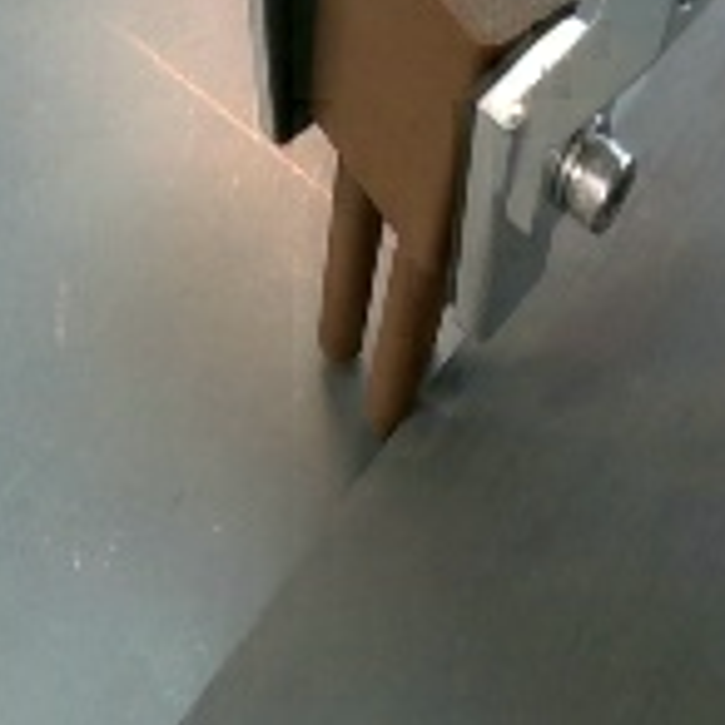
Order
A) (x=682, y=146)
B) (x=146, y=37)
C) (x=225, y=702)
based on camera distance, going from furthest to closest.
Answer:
1. (x=146, y=37)
2. (x=682, y=146)
3. (x=225, y=702)

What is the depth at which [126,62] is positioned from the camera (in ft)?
0.85

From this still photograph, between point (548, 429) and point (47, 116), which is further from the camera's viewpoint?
point (47, 116)

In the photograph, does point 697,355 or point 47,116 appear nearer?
point 697,355

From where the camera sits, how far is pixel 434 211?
0.414ft

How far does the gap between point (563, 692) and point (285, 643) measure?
6.7 centimetres

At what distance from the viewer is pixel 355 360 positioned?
205mm

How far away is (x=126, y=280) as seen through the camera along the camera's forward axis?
8.60 inches

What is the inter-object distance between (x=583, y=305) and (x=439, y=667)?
0.07 m

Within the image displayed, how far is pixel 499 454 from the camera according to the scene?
0.15 meters

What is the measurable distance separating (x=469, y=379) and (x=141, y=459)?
0.270ft

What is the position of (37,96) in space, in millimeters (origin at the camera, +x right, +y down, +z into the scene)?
(-107, -66, 252)

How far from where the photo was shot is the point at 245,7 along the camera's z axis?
27.2cm

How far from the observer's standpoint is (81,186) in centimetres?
23.4

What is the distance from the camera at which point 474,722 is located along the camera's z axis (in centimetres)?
10.7

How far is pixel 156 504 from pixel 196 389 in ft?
0.09

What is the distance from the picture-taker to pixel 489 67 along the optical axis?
10.4 centimetres

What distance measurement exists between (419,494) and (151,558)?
0.220 feet

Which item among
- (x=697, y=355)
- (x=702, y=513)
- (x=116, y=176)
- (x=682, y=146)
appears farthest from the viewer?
(x=116, y=176)

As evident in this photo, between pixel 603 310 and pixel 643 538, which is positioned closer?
pixel 643 538

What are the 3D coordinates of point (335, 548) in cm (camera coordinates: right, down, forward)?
(-0.6, 3.0, 16.7)

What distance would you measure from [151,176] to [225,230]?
3.0cm

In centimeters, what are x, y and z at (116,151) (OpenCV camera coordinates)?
(-7.7, -5.0, 24.0)
